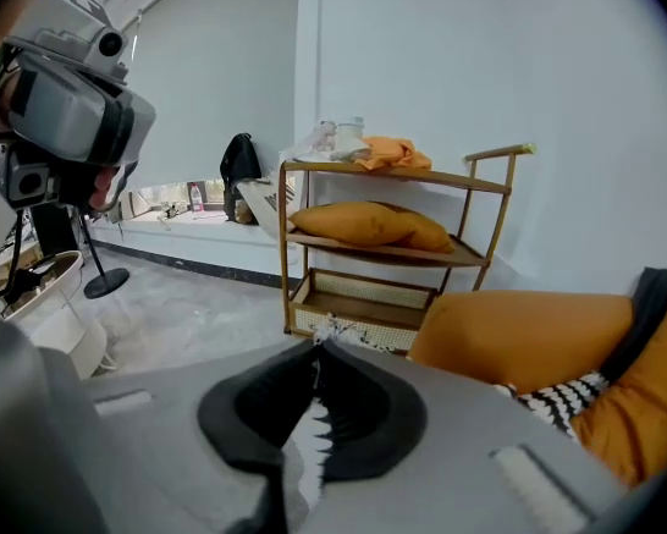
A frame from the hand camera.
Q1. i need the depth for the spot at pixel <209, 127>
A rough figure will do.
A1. 80 cm

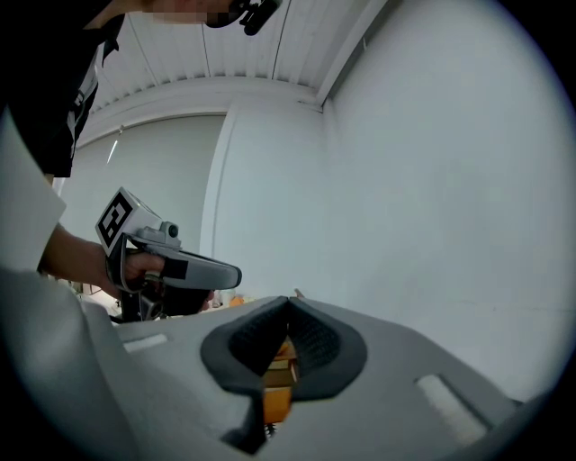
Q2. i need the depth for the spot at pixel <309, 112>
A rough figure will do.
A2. 129 cm

